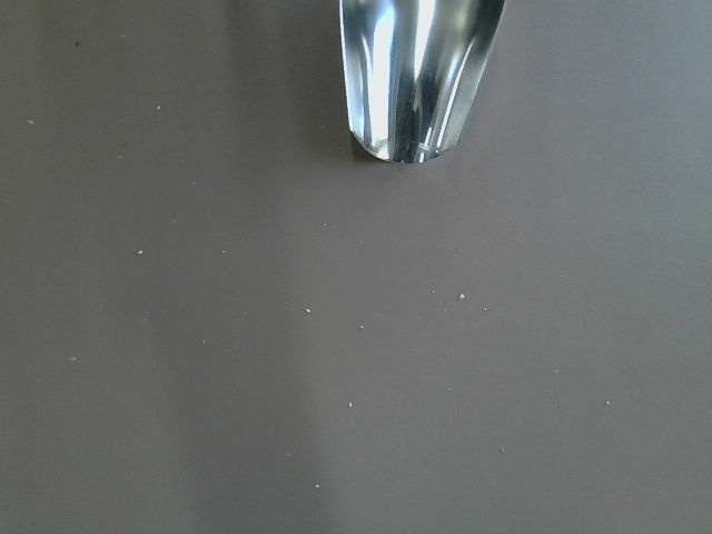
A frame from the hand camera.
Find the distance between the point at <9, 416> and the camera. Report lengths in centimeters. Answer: Its depth is about 34.7 centimeters.
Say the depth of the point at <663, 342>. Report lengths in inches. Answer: Somewhere near 13.4 inches.
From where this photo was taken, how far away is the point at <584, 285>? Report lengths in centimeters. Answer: 34.0 centimeters, roughly.
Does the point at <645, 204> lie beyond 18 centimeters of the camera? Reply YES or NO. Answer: YES
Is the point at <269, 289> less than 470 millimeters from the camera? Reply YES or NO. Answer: YES
